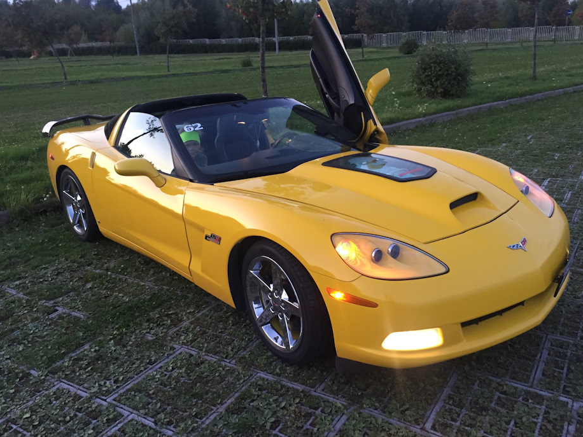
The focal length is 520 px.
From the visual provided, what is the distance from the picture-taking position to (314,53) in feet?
15.2

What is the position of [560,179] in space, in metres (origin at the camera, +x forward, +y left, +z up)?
(5.55, -2.90, 0.43)

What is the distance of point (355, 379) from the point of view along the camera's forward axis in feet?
8.46

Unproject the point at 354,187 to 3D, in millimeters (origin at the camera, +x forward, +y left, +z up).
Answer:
(2910, -357, 176)

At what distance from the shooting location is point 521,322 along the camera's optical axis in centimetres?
238

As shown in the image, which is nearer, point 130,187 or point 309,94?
point 130,187

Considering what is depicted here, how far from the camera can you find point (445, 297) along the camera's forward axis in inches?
86.6

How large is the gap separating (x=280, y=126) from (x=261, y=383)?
6.39 ft

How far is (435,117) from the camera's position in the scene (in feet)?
32.3

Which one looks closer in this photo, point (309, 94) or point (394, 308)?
point (394, 308)

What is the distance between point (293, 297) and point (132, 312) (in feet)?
4.50

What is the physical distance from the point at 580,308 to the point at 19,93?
25.6m

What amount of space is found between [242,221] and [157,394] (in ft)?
3.18

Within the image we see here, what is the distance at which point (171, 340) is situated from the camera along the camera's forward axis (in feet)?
10.1

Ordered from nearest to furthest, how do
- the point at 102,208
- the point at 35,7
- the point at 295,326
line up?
the point at 295,326, the point at 102,208, the point at 35,7

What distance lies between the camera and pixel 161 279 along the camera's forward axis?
3.92m

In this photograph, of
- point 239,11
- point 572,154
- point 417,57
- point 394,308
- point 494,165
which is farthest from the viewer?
point 417,57

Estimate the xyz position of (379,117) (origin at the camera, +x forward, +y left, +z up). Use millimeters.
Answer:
(9820, -1676, 1925)

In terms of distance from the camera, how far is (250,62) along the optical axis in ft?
118

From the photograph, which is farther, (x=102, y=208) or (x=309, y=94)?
(x=309, y=94)

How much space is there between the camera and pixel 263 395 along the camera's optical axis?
98.9 inches

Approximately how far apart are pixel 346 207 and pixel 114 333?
5.43 feet

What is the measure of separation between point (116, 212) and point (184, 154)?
93cm
